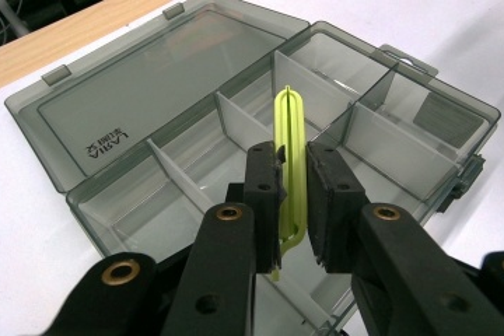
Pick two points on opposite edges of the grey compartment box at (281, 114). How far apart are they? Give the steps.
Actual size ≈ 27.7 cm
Endpoints: (35, 150), (457, 89)
Size in pixels = sqrt((457 - 35)^2 + (150 - 89)^2) = 426 px
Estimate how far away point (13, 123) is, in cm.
23.0
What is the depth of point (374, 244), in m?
0.065
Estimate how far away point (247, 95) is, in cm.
23.0
